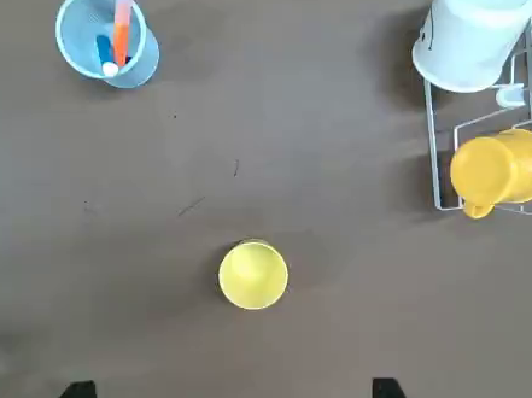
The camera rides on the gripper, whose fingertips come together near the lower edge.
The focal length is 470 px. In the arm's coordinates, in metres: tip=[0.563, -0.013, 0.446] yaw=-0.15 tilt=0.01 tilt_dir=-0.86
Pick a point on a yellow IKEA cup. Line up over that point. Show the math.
Yellow IKEA cup: pixel (506, 167)
Spot straight below the gripper: (255, 218)
Error right in the picture ≈ 0.231 m
Error up in the picture ≈ 0.064 m
Picture right, in the arm's axes = (cos(yaw), sin(yaw)) = (cos(-0.15), sin(-0.15)) = (0.989, -0.149)
Picture up, in the arm's axes = (-sin(yaw), cos(yaw)) = (0.149, 0.989)
Move = error right · picture right + error up · picture up = 0.231 · (0.989, -0.149) + 0.064 · (0.149, 0.989) = (0.238, 0.029) m
Target = tip + move = (0.563, -0.013) + (0.238, 0.029) = (0.801, 0.016) m
Length of the move = √(0.238² + 0.029²) = 0.240 m
Lined up to begin with (within 0.02 m)? 0.240 ≥ 0.02, so no
